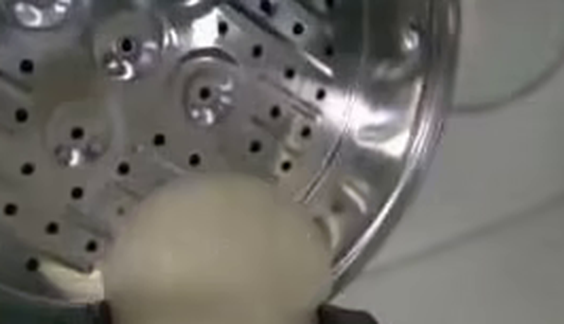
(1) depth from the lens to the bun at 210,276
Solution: 229 millimeters
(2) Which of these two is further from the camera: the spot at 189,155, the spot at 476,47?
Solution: The spot at 476,47
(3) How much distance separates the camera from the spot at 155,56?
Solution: 357 millimeters
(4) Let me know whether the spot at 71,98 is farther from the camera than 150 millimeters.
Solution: Yes
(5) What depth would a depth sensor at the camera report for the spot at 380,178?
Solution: 375 millimeters
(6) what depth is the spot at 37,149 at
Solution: 341 millimeters
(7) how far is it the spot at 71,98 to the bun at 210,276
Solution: 157 millimeters
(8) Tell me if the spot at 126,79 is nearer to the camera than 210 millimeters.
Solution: No
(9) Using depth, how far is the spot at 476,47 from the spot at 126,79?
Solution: 385 millimeters
